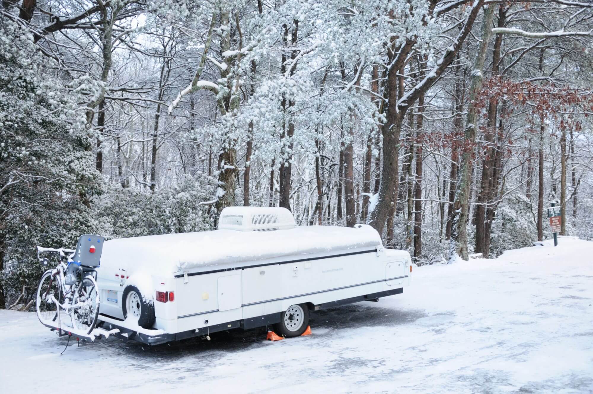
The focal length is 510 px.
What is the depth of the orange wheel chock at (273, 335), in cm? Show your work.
Endpoints: (266, 334), (283, 337)
Physical size ≈ 27.1 cm
Size in the image = √((283 − 266)² + (337 − 334)²) = 17 px
Distance from the camera = focal length × physical size ÷ size in the image = 510 × 27.1 ÷ 17 = 813.0 cm
